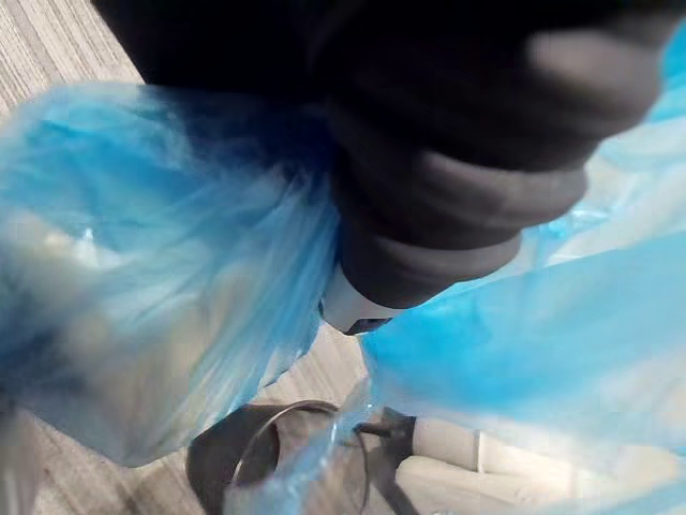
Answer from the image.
the point at (415, 293) z distance from camera (mm): 83
d(the point at (122, 482), the point at (139, 62)) (mm): 677
camera range to the point at (319, 193) (mm): 83
